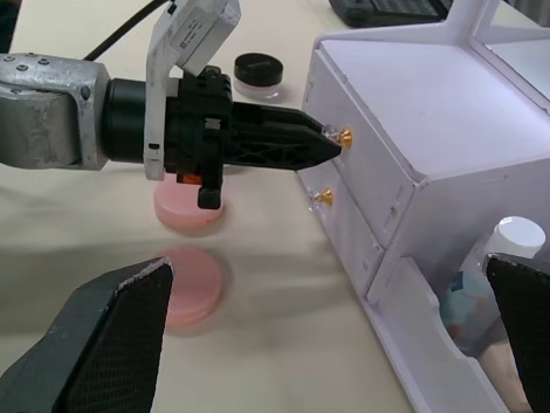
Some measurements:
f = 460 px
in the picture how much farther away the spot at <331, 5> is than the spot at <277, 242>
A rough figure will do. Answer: ~0.35 m
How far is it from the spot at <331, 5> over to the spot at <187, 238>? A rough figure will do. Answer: ~0.50 m
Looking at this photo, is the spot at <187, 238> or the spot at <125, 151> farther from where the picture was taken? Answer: the spot at <187, 238>
